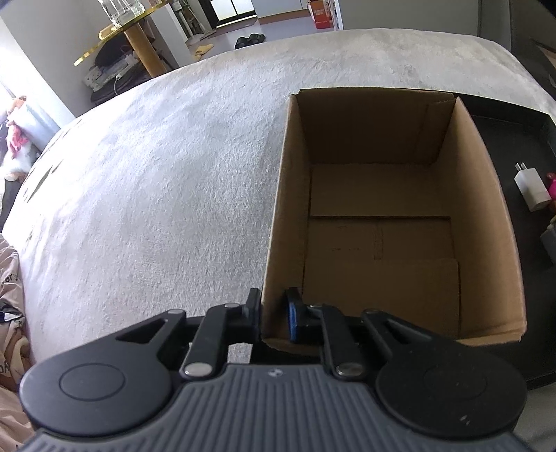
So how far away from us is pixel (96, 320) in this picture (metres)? 0.264 m.
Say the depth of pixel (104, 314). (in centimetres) 26.5 cm.
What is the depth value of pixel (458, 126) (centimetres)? 15.2 cm.
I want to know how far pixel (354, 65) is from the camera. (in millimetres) 384 mm.
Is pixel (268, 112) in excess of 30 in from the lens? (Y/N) N.
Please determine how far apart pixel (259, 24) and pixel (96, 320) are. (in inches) 108.2 in.
